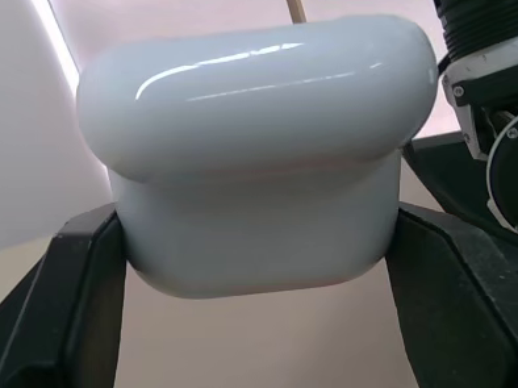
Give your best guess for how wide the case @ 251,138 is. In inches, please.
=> about 1.8 in
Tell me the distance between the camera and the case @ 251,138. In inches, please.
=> about 2.8 in
